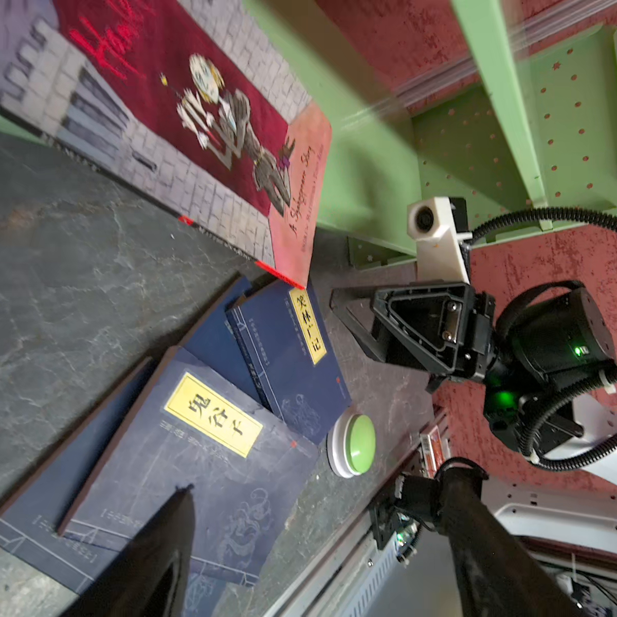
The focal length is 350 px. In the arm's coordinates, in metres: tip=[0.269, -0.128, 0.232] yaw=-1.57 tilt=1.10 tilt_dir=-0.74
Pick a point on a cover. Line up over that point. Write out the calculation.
Cover: at (199, 435)
Going straight down, the gripper lands at: (48, 446)
Offset right in the picture ≈ 0.094 m
Offset up in the picture ≈ 0.001 m
Picture right, in the arm's axes = (cos(yaw), sin(yaw)) = (cos(-1.57), sin(-1.57)) = (0.001, -1.000)
Picture up, in the arm's axes = (-sin(yaw), cos(yaw)) = (1.000, 0.001)
Move = offset right × picture right + offset up × picture up = 0.094 × (0.001, -1.000) + 0.001 × (1.000, 0.001) = (0.001, -0.094) m
Target = tip + move = (0.269, -0.128) + (0.001, -0.094) = (0.270, -0.222) m
Length of the move = √(0.001² + (-0.094)²) = 0.094 m
Lined up before moving (within 0.02 m)? 0.094 ≥ 0.02, so no
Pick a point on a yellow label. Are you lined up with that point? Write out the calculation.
Yellow label: at (196, 403)
Going straight down, the gripper lands at: (48, 446)
Offset right in the picture ≈ 0.087 m
Offset up in the picture ≈ 0.025 m
Picture right, in the arm's axes = (cos(yaw), sin(yaw)) = (cos(-1.57), sin(-1.57)) = (0.001, -1.000)
Picture up, in the arm's axes = (-sin(yaw), cos(yaw)) = (1.000, 0.001)
Move = offset right × picture right + offset up × picture up = 0.087 × (0.001, -1.000) + 0.025 × (1.000, 0.001) = (0.025, -0.087) m
Target = tip + move = (0.269, -0.128) + (0.025, -0.087) = (0.294, -0.215) m
Length of the move = √(0.025² + (-0.087)²) = 0.091 m
Lined up (within 0.02 m)? 0.091 ≥ 0.02, so no
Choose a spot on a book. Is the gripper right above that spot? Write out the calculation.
Book: at (158, 88)
Going straight down, the gripper lands at: (48, 446)
Offset right in the picture ≈ -0.021 m, ignoring height (the point only appears right of the landing spot because of the viewpoint)
Offset up in the picture ≈ 0.163 m
Picture right, in the arm's axes = (cos(yaw), sin(yaw)) = (cos(-1.57), sin(-1.57)) = (0.001, -1.000)
Picture up, in the arm's axes = (-sin(yaw), cos(yaw)) = (1.000, 0.001)
Move = offset right × picture right + offset up × picture up = -0.021 × (0.001, -1.000) + 0.163 × (1.000, 0.001) = (0.163, 0.021) m
Target = tip + move = (0.269, -0.128) + (0.163, 0.021) = (0.432, -0.107) m
Length of the move = √(0.163² + 0.021²) = 0.164 m
Lined up (within 0.02 m)? 0.164 ≥ 0.02, so no
